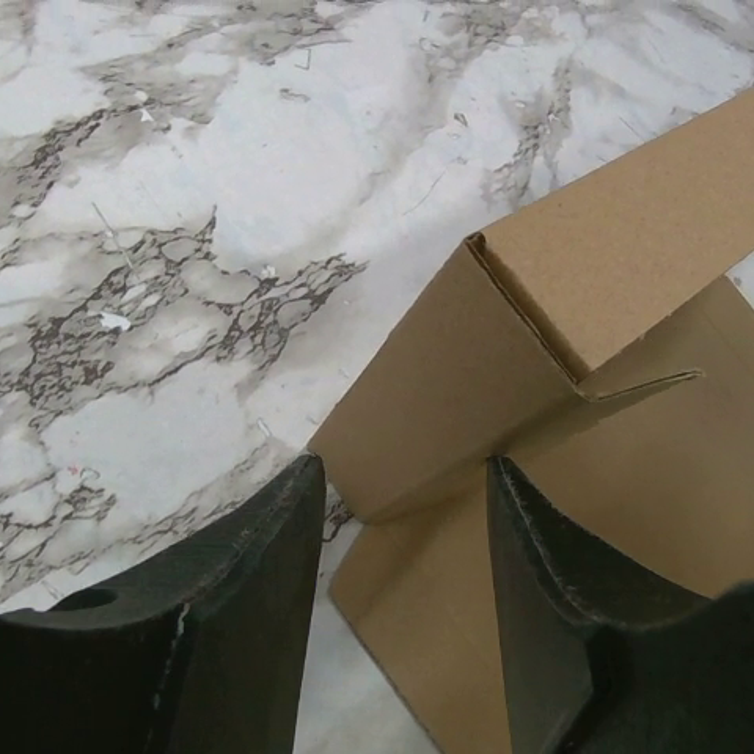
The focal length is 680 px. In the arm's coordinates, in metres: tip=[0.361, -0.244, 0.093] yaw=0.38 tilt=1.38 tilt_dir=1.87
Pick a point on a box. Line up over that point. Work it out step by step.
Box: pixel (580, 354)
Spot straight below the gripper: (318, 551)
Error right in the picture ≈ 0.011 m
Error up in the picture ≈ 0.002 m
Picture right, in the arm's axes = (cos(yaw), sin(yaw)) = (cos(0.38), sin(0.38)) = (0.929, 0.371)
Picture up, in the arm's axes = (-sin(yaw), cos(yaw)) = (-0.371, 0.929)
Move = error right × picture right + error up × picture up = 0.011 × (0.929, 0.371) + 0.002 × (-0.371, 0.929) = (0.009, 0.006) m
New position = tip + move = (0.361, -0.244) + (0.009, 0.006) = (0.370, -0.238) m
Distance to move = √(0.009² + 0.006²) = 0.011 m
Lined up before moving (within 0.02 m)? 0.011 < 0.02, so yes
